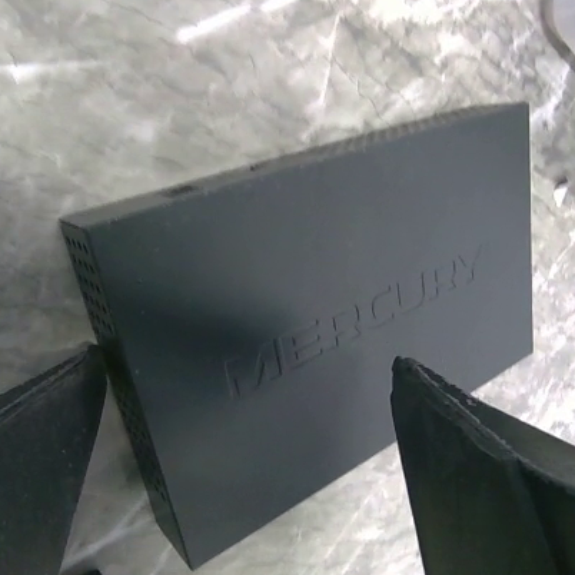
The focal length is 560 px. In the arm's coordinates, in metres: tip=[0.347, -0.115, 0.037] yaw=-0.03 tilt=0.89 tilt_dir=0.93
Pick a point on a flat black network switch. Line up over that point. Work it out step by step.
Flat black network switch: at (313, 325)
Going straight down, the gripper lands at: (245, 365)
Error right in the picture ≈ 0.023 m
Error up in the picture ≈ 0.009 m
Picture right, in the arm's axes = (cos(yaw), sin(yaw)) = (cos(-0.03), sin(-0.03)) = (1.000, -0.030)
Picture up, in the arm's axes = (-sin(yaw), cos(yaw)) = (0.030, 1.000)
Move = error right × picture right + error up × picture up = 0.023 × (1.000, -0.030) + 0.009 × (0.030, 1.000) = (0.023, 0.008) m
Target = tip + move = (0.347, -0.115) + (0.023, 0.008) = (0.370, -0.107) m
Distance to move = √(0.023² + 0.008²) = 0.024 m
Lined up before the move (within 0.02 m)? 0.024 ≥ 0.02, so no
